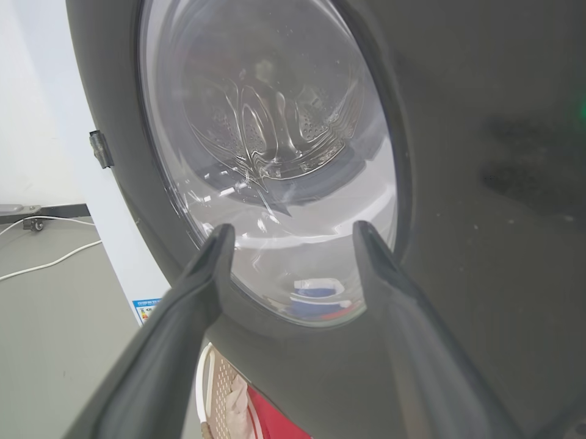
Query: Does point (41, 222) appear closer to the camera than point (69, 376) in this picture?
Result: No.
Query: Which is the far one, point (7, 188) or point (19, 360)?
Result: Point (7, 188).
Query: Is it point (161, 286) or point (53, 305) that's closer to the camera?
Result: Point (161, 286).
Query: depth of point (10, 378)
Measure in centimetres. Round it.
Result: 60 centimetres.
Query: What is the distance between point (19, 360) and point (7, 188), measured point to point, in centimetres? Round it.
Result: 66 centimetres.
